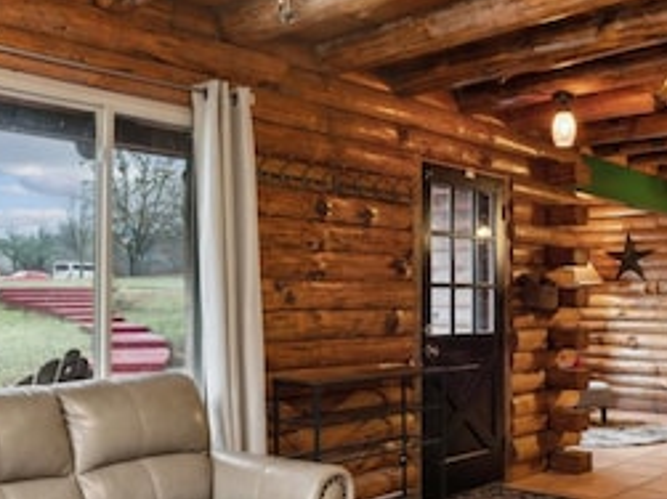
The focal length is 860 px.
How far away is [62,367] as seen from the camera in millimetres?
3849

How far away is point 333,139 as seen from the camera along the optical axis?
4957 mm

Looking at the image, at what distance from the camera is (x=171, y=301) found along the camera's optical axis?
4.27 meters

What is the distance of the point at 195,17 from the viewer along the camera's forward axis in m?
4.35

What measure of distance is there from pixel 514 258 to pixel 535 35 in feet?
6.46

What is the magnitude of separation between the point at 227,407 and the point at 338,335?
107cm

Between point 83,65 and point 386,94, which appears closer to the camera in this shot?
point 83,65

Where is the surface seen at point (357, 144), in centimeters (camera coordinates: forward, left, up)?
(510, -15, 60)

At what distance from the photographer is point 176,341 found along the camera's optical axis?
426 centimetres

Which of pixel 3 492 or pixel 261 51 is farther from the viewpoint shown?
pixel 261 51

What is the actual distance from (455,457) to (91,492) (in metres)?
3.01

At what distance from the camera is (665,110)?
6454 mm

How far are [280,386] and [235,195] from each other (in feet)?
3.38

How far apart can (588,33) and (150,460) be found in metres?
2.92

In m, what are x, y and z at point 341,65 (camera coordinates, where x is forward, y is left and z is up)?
(4.87, -0.05, 1.01)

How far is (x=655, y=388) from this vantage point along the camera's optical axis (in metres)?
9.67

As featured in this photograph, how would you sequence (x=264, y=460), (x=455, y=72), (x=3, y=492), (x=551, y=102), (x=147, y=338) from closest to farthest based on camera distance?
1. (x=3, y=492)
2. (x=264, y=460)
3. (x=147, y=338)
4. (x=455, y=72)
5. (x=551, y=102)

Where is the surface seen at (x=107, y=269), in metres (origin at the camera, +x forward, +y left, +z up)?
(3.97, 1.02, -0.10)

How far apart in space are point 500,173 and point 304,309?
213 cm

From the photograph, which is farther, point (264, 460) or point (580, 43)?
point (580, 43)

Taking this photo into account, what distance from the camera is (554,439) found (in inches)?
251

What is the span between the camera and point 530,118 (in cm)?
614

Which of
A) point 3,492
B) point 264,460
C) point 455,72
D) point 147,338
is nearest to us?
point 3,492
